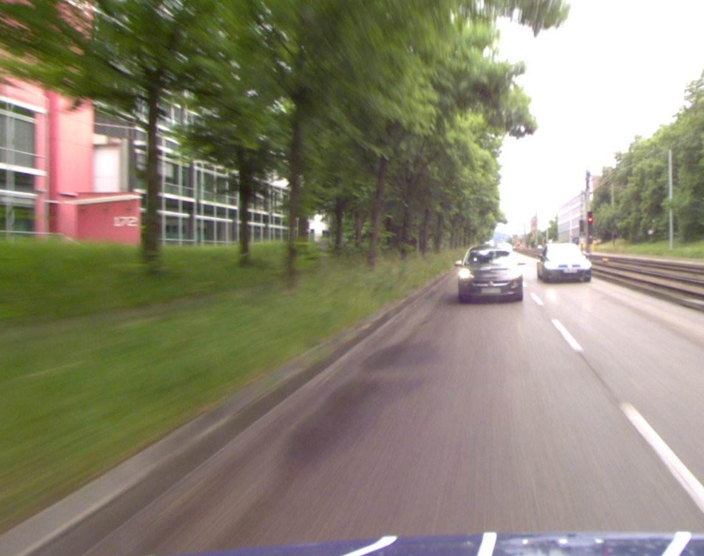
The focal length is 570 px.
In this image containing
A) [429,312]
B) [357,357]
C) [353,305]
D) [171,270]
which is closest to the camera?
[357,357]

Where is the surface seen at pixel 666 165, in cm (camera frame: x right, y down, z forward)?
(3711, -1324, 6045)

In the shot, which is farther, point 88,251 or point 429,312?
point 88,251

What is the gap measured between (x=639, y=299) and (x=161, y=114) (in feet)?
50.0

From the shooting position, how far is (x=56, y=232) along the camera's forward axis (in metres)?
42.8

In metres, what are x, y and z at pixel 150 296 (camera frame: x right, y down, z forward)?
(-4.55, 0.41, 15.42)

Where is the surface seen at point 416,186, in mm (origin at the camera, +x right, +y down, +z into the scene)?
(2834, -3754, 23372)

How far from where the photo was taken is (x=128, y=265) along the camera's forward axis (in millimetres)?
19824

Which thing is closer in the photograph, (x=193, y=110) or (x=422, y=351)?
(x=422, y=351)

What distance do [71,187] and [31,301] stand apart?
34382 millimetres

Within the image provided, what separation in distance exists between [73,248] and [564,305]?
16.5 metres

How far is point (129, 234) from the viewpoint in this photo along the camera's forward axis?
43258 millimetres

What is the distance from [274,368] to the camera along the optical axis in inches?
271

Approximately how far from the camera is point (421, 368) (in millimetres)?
7812

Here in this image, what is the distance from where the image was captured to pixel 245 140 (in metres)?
21.7

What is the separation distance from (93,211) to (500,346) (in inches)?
1578

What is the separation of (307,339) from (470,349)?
8.09 ft

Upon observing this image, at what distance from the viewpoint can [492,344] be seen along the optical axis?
9.19 metres

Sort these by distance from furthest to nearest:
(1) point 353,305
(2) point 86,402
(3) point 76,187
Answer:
(3) point 76,187 → (1) point 353,305 → (2) point 86,402

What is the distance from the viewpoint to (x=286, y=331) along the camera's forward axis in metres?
7.87

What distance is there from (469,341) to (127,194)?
3654 cm

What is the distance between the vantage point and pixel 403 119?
38.1ft

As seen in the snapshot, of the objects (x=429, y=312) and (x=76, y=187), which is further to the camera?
(x=76, y=187)
